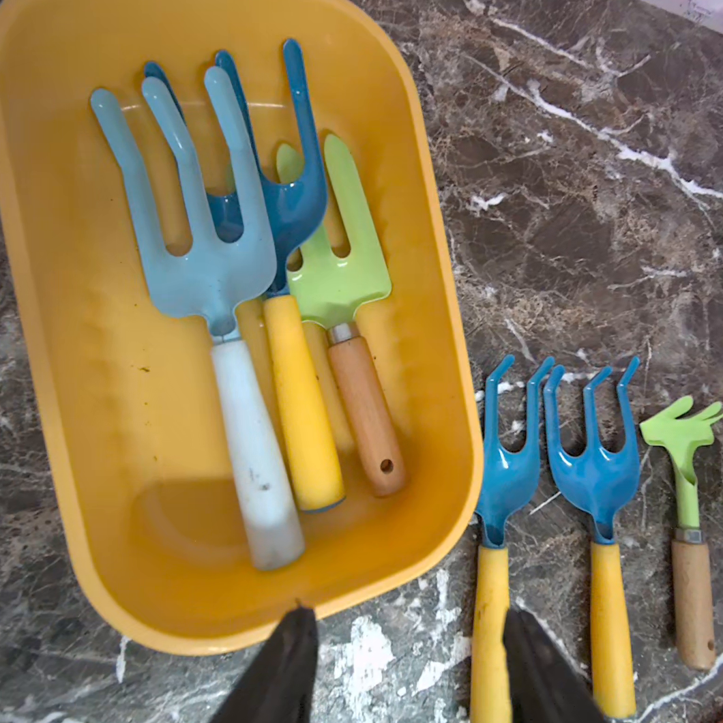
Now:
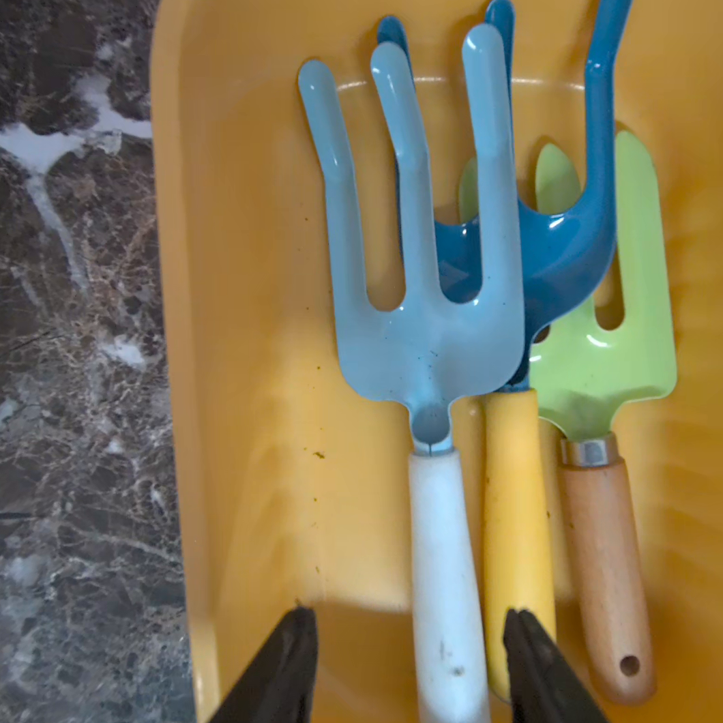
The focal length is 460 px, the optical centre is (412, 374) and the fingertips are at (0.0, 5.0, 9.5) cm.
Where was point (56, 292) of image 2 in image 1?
out of view
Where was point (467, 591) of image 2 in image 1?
[264, 431]
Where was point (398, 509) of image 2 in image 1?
[211, 398]
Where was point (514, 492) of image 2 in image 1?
[289, 362]
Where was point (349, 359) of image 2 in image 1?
[156, 291]
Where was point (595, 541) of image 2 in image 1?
[351, 389]
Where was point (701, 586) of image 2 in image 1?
[423, 406]
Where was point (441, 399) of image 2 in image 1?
[229, 309]
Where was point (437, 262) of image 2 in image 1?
[212, 218]
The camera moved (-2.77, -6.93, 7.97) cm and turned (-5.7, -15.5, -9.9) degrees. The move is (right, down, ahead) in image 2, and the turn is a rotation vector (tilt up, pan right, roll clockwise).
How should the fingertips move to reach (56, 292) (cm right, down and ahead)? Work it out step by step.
Match in image 1: out of view, so can't triangulate
Depth by eye ≈ 15.3 cm
Right of the camera = (x − centre x) × depth ÷ focal length = (56 − 412) × 15.3 ÷ 460 = -11.8 cm
Down from the camera = (y − centre y) × depth ÷ focal length = (292 − 374) × 15.3 ÷ 460 = -2.7 cm
From the fingertips = (right, down, depth) − fingertips = (-11.8, -2.7, 15.3) − (0.0, 5.0, 9.5) = (-11.8, -7.7, 5.8) cm
Between the fingers? no
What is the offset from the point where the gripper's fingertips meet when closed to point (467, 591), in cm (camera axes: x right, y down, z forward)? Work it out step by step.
Match in image 1: (264, 431)
Lens distortion: small
Without the rotation = (264, 431) rotated by (5.7, 15.5, 9.9) degrees = (390, 369)
Shift in y = 369 − 591 = -222 px
Pixels from centre = 369 − 374 = -5 px
Depth = (focal length × move down − pixels from centre × move ahead) ÷ shift = (460 × (-6.93) − (-5) × 7.97) ÷ (-222) = (-3187.8 − (-39.85)) ÷ (-222) = -3147.95 ÷ (-222) = 14.2 cm
Right of the camera ≈ 1.7 cm
Down from the camera ≈ 6.3 cm
From the fingertips = (right, down, depth) − fingertips = (1.7, 6.3, 14.2) − (0.0, 5.0, 9.5) = (1.7, 1.3, 4.7) cm
Between the fingers? no
